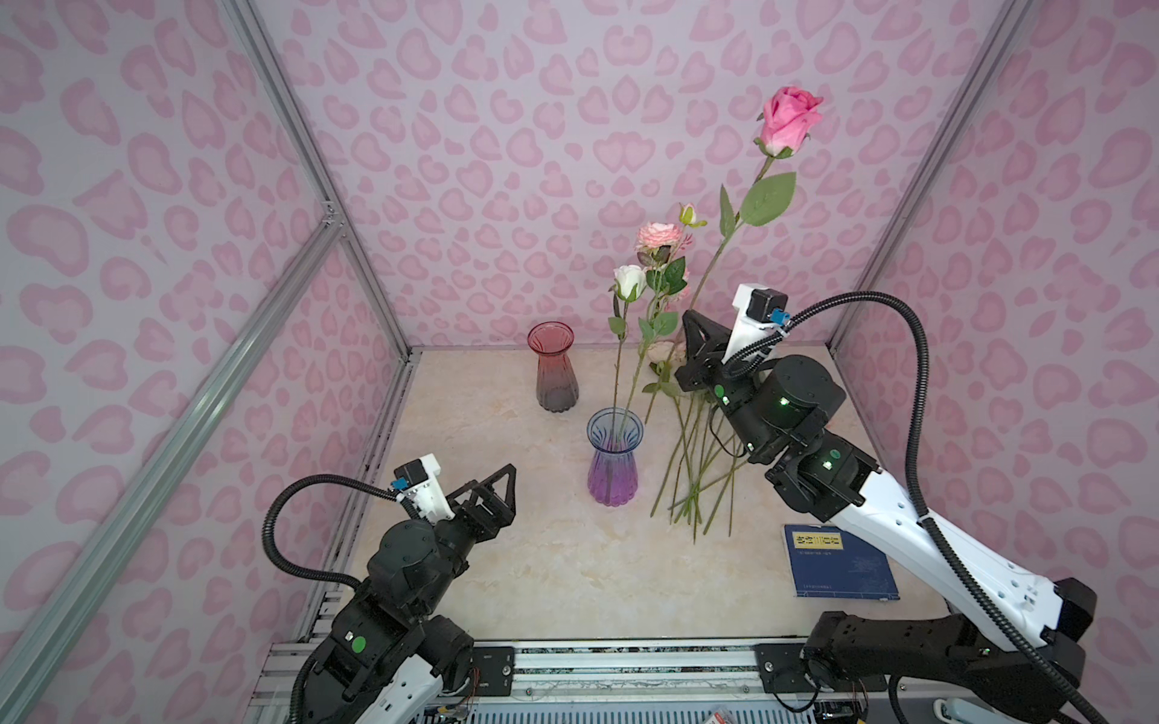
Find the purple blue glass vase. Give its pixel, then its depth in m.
(613, 433), 0.853 m
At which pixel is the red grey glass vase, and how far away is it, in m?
(552, 340), 0.995 m
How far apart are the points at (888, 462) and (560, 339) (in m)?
0.812
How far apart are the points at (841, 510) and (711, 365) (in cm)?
20.0
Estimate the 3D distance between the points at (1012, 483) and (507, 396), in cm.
99.9
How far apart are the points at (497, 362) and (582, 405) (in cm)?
28.3
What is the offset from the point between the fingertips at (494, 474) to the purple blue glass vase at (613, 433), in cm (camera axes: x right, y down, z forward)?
18.7, -4.4, 17.0
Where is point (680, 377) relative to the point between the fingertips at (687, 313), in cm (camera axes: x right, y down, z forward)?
-1.8, 8.6, -4.7
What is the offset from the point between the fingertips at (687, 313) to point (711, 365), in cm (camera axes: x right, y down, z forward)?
1.2, 7.2, -7.6
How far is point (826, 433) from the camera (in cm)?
49.1
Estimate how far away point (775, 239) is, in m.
1.027
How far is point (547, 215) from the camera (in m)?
0.982
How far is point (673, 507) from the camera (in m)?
0.927
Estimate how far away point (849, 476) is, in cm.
45.7
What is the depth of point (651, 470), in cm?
98.2
